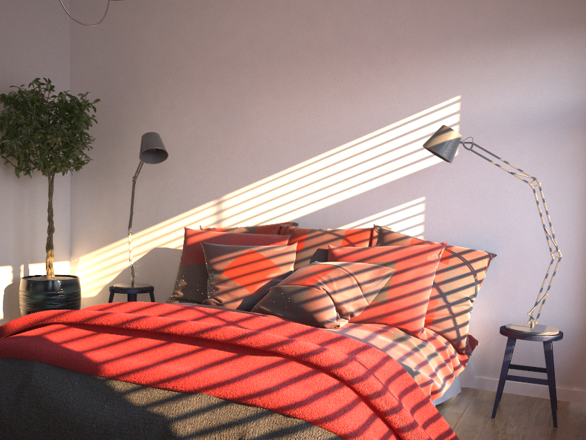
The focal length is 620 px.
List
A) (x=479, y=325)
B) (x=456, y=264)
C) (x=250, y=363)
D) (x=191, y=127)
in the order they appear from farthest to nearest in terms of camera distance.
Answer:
(x=191, y=127), (x=479, y=325), (x=456, y=264), (x=250, y=363)

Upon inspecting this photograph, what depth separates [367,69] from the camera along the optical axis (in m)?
4.22

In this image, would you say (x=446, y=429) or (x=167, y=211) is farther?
(x=167, y=211)

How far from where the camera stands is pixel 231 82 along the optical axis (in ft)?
15.4

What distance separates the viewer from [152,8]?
498 cm

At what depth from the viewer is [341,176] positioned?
4301 mm

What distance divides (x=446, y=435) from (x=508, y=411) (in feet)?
4.36

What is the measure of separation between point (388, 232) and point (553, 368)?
126 centimetres

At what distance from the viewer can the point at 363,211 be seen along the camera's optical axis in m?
4.23

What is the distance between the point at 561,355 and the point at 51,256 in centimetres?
367

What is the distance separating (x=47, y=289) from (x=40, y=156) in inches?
37.8

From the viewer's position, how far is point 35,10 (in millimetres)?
5029

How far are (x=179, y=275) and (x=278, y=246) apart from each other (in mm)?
671

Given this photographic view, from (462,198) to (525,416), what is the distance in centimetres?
139

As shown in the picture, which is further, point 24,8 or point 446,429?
point 24,8

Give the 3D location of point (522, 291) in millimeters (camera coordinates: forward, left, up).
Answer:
(3782, -1425, -443)

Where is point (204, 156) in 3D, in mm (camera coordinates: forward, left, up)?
(4784, 674, 479)

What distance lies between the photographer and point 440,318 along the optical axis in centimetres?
345

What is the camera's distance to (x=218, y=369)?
2.25m

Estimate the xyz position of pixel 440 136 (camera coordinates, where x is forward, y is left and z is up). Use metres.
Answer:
(3.42, -0.81, 0.46)

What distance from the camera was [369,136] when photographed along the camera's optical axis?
13.8ft

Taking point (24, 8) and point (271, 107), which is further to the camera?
point (24, 8)

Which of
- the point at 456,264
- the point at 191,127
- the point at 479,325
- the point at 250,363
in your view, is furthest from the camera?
the point at 191,127
